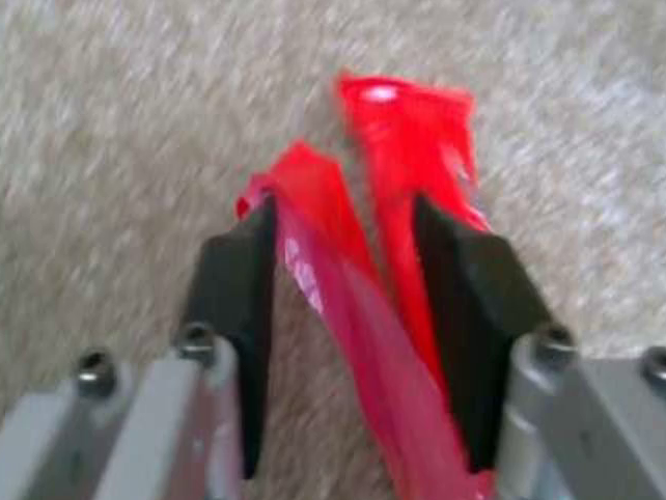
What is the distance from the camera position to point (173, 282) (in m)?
0.147

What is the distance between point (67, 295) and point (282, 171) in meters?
0.070

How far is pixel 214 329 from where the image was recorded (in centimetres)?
8.5

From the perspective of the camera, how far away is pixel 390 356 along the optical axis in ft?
0.460

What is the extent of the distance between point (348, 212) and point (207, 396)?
0.085 m

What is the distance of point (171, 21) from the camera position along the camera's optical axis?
182 millimetres

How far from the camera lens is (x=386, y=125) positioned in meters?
0.173

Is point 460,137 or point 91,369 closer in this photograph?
point 91,369

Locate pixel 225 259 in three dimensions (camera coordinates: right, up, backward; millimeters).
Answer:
(-21, -1, -99)

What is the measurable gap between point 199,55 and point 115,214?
0.057 m

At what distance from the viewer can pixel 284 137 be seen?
17.5 cm

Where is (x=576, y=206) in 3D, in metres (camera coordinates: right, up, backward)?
(0.091, 0.012, -0.193)

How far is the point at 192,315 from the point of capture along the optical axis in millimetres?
88

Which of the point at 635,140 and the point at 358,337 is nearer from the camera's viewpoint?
the point at 358,337

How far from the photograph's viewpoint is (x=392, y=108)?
17.8cm

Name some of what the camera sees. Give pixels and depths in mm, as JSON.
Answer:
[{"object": "red wrapper", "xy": [386, 206], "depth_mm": 157}]

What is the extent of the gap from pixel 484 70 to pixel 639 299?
0.087m

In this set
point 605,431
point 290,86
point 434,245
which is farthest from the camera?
point 290,86
